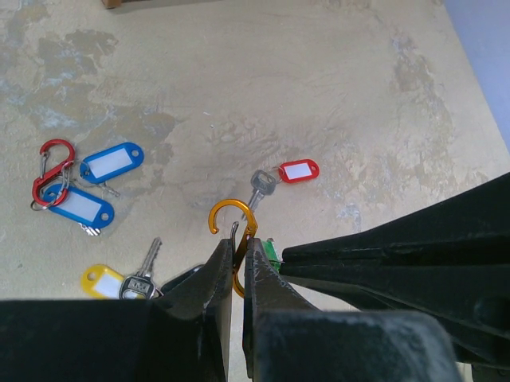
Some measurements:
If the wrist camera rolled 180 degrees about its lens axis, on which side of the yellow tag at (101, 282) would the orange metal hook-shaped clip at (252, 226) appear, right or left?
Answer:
left
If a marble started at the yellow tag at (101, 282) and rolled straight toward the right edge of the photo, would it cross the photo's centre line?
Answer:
yes
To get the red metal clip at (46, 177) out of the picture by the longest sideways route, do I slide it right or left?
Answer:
right
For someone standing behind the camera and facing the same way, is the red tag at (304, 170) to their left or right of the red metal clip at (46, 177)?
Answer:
right
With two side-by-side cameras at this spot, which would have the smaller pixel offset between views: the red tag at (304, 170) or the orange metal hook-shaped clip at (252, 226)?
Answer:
the red tag
